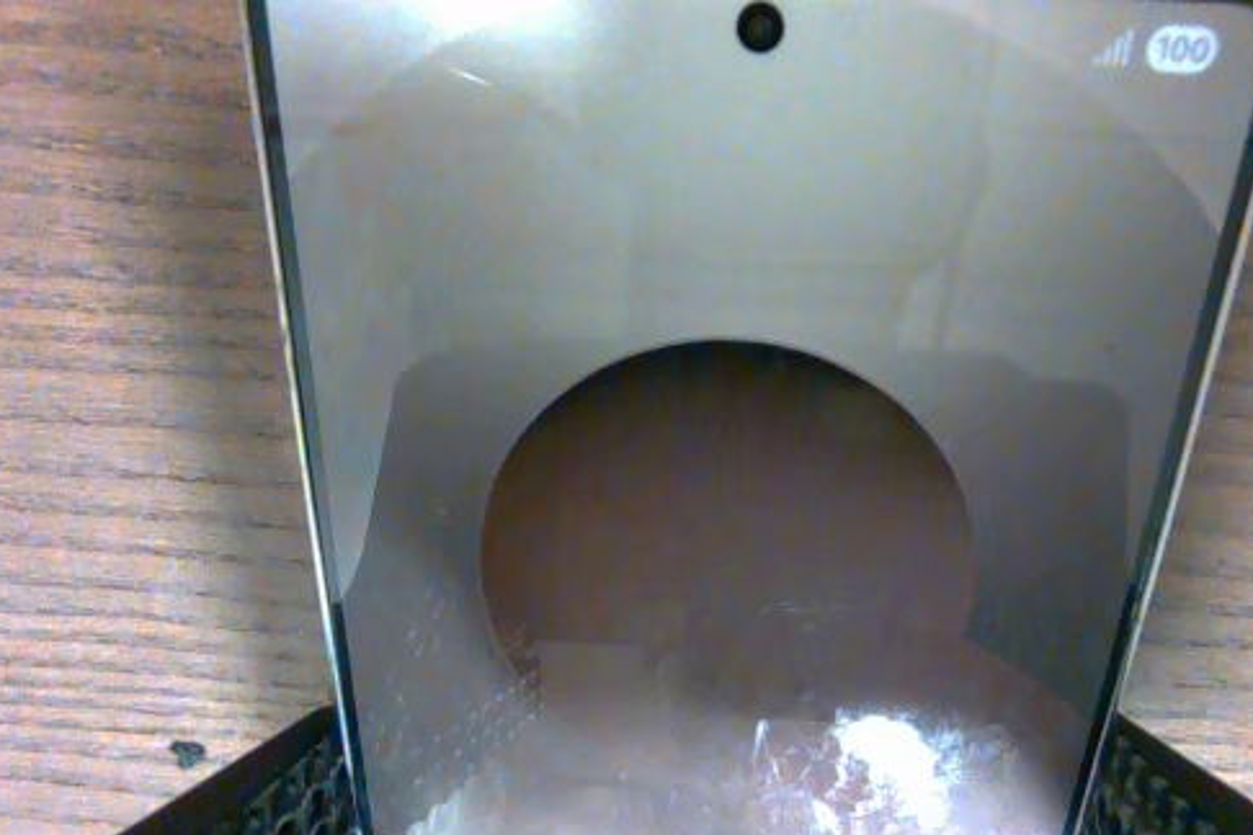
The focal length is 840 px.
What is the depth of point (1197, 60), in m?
0.068
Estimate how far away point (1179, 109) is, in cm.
6.9
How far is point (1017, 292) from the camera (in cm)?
7.4
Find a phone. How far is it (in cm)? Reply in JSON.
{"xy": [759, 271], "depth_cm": 7.3}
